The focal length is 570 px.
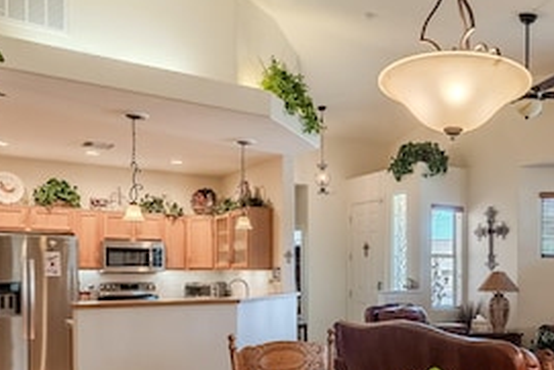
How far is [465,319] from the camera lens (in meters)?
7.37

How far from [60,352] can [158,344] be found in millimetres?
2204

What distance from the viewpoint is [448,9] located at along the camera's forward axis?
4610mm

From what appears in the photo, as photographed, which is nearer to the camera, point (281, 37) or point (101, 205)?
point (281, 37)

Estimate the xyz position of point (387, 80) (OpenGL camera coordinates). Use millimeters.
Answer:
(389, 346, -1990)

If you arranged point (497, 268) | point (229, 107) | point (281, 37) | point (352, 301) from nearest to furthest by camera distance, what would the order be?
1. point (229, 107)
2. point (281, 37)
3. point (497, 268)
4. point (352, 301)

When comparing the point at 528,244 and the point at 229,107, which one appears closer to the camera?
the point at 229,107

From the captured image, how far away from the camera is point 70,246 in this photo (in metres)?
6.83

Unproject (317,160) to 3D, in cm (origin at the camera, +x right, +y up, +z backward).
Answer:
(68, 33, -891)

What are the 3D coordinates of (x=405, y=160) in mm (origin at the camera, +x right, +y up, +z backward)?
(1755, 314, -7611)

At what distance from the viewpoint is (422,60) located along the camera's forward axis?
5.99ft

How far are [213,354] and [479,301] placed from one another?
3972 millimetres

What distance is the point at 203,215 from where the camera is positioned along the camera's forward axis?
304 inches

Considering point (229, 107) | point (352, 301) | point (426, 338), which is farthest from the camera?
point (352, 301)

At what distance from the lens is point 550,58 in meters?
5.76

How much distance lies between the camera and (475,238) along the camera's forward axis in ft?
24.5

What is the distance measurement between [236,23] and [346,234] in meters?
4.60

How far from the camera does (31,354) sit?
255 inches

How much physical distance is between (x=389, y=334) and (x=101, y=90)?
256 cm

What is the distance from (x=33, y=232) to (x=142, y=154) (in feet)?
4.61

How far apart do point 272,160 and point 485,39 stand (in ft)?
8.39

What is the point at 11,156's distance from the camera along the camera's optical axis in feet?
24.7

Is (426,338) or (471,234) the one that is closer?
(426,338)
